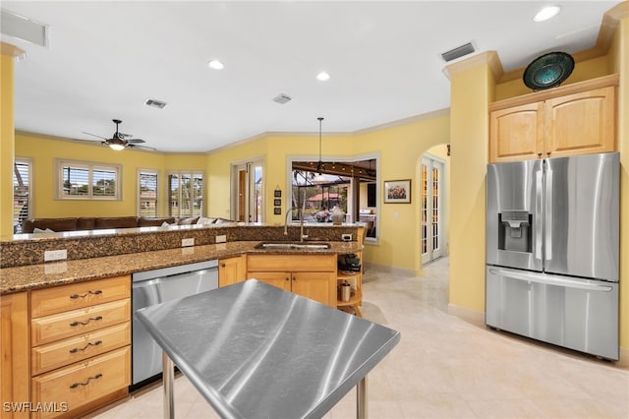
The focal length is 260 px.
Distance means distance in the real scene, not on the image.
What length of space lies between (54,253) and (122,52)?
2.09 metres

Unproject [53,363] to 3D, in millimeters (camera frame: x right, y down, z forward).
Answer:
(-1501, 885, 1515)

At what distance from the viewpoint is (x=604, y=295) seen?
2176 mm

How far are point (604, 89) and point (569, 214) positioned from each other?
1.11 m

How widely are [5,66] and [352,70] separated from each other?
11.4 feet

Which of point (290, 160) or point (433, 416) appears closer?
point (433, 416)

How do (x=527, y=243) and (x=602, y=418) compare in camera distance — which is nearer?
(x=602, y=418)

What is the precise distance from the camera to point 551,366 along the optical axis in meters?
2.17

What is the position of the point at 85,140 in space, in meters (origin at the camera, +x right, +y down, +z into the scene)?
(-5.33, -1.61, 6.11)

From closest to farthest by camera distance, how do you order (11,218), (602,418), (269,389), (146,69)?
(269,389) → (602,418) → (11,218) → (146,69)

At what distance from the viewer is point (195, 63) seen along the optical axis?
9.71 feet

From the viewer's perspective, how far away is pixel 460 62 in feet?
9.66

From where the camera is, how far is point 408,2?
2059 mm

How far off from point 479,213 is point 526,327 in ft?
3.82

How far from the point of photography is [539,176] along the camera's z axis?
244 cm

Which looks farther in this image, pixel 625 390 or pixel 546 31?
pixel 546 31

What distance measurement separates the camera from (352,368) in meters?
0.75

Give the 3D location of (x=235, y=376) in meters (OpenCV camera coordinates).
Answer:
(-0.21, 0.45, 0.71)

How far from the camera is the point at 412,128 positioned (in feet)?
16.0

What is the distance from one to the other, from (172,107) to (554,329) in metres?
5.65

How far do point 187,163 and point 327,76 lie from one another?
633 centimetres

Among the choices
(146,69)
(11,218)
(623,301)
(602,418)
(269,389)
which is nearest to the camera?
(269,389)

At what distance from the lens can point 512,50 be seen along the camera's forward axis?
9.00 feet
